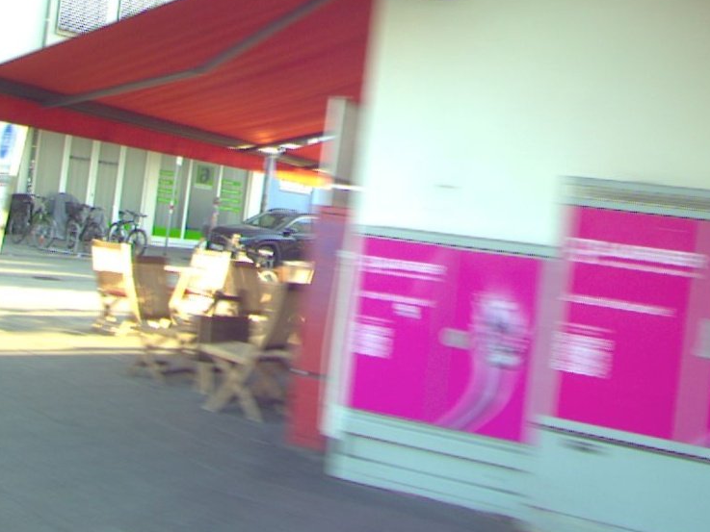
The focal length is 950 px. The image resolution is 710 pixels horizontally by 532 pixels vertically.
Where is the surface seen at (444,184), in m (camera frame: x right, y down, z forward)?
(0.52, -0.46, 5.48)

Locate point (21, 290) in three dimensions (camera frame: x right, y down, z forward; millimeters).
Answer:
(-4982, 346, 14155)

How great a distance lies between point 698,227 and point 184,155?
6.57 meters

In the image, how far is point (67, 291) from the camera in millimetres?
14786

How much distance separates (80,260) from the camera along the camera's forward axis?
68.0ft

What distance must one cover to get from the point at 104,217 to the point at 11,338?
16217mm

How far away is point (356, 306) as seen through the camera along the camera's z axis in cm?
527

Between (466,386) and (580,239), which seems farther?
(466,386)

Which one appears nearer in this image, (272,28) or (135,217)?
(272,28)

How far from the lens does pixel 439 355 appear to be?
5108 millimetres

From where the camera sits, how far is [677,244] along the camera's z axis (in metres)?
4.50

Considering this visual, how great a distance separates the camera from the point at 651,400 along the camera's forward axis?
14.9 ft

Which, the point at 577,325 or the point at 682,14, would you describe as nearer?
the point at 577,325

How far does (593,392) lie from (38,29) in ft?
71.4

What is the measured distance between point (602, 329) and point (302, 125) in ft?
20.1

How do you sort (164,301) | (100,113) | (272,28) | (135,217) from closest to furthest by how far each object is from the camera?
(272,28) → (164,301) → (100,113) → (135,217)

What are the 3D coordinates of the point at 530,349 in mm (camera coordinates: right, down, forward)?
(898, 408, 4911)

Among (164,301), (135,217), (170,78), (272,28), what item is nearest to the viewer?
(272,28)

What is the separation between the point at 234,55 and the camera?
706 cm

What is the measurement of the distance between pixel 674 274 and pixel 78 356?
567cm

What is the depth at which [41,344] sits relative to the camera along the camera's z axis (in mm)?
8867

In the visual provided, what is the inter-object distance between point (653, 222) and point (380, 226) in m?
1.68

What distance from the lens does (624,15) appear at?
5.09 metres
